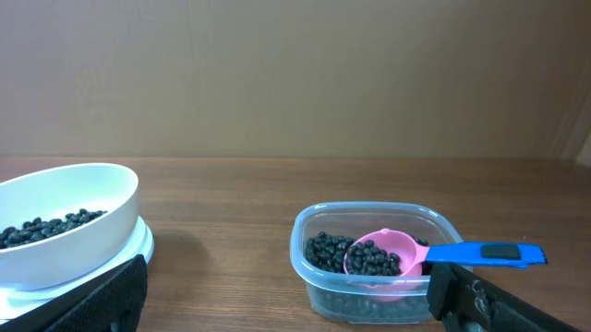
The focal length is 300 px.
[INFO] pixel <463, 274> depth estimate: 82 millimeters
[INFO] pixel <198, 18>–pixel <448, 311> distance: 583 millimeters
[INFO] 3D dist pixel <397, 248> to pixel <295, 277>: 116 millimeters
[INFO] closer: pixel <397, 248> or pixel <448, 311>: pixel <448, 311>
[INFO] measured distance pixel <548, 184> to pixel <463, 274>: 589 millimeters
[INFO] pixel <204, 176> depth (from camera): 565 millimeters
